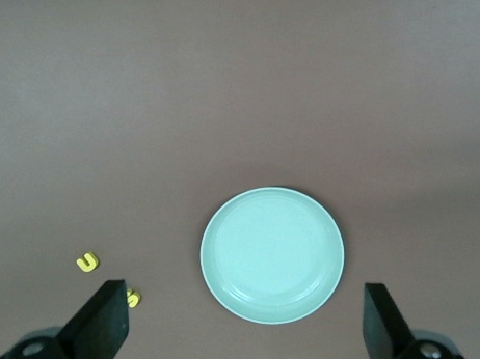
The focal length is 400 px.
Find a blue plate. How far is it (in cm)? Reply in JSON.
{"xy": [271, 255], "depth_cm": 57.4}
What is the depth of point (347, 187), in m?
0.564
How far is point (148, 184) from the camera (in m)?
0.566
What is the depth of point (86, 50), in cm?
54.4
